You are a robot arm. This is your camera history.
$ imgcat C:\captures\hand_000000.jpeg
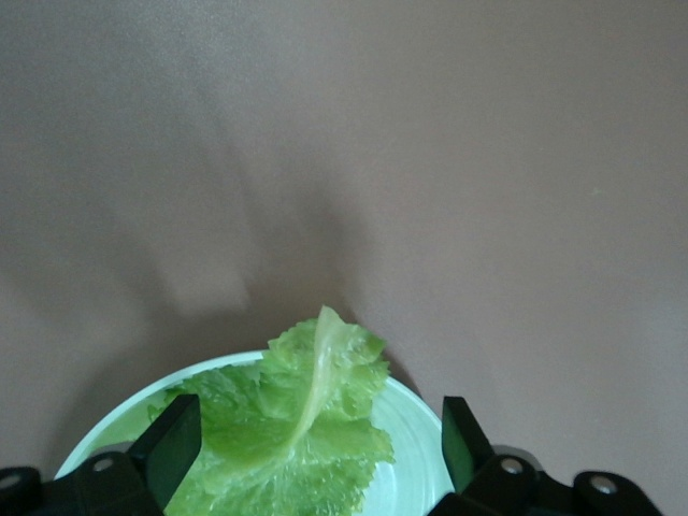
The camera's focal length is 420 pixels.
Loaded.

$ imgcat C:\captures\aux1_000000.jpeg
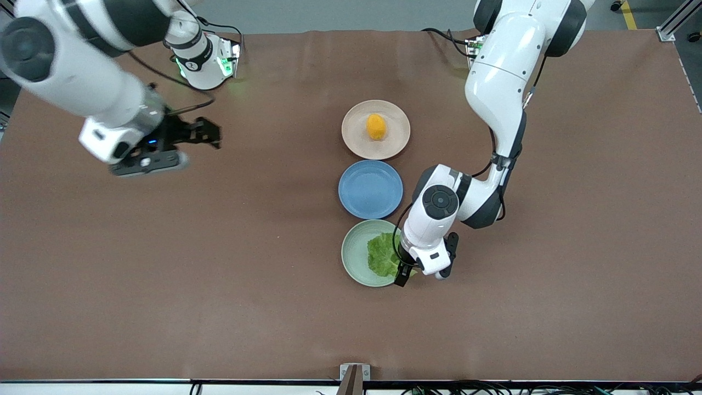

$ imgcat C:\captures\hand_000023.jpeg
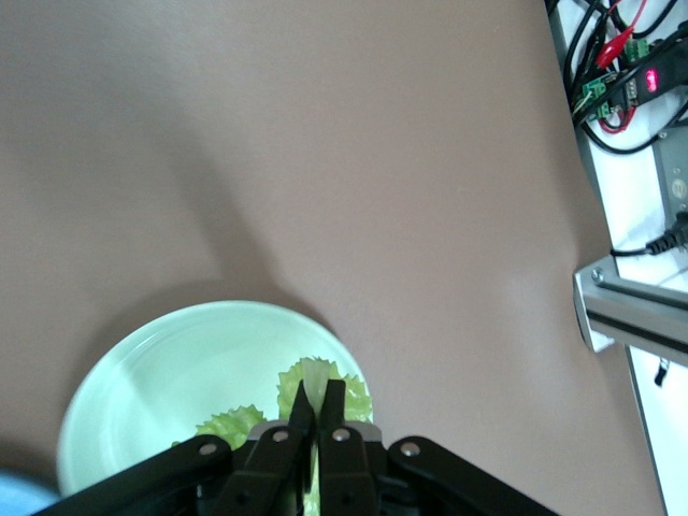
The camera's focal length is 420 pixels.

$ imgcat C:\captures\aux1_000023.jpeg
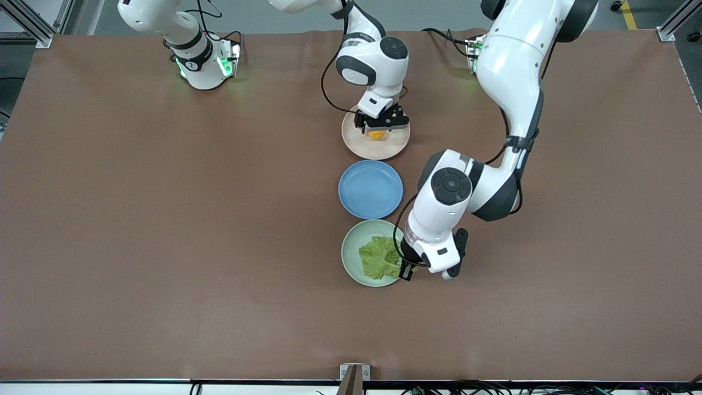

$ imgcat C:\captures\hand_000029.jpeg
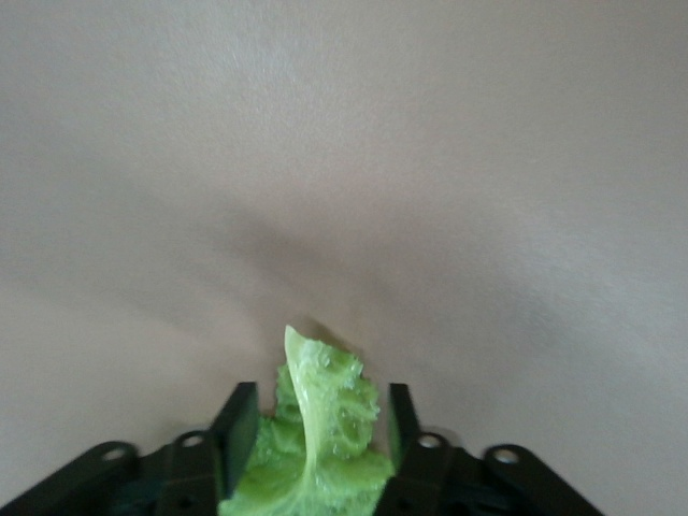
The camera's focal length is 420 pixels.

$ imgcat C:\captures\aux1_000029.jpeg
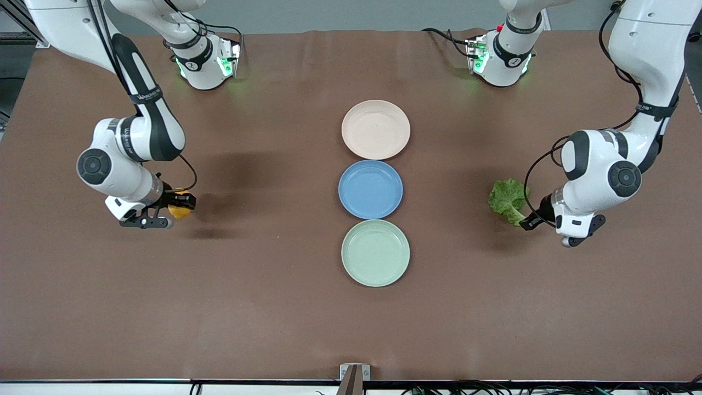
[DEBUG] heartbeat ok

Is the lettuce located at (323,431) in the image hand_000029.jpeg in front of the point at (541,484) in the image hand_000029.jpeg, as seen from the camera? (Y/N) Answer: N
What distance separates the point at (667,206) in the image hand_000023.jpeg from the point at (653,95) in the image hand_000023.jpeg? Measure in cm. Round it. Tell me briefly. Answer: About 11 cm, straight-line.
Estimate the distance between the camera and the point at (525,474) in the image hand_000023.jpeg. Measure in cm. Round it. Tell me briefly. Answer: That's 39 cm.
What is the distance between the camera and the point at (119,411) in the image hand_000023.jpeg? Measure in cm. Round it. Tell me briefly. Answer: About 27 cm.
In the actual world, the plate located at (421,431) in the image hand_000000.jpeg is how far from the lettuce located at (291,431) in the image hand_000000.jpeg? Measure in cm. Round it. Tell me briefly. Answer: I'd say 7 cm.
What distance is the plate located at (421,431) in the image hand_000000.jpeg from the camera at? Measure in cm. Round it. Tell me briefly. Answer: It's about 21 cm away.
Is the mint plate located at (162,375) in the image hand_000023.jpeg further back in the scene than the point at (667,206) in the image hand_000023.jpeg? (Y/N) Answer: N
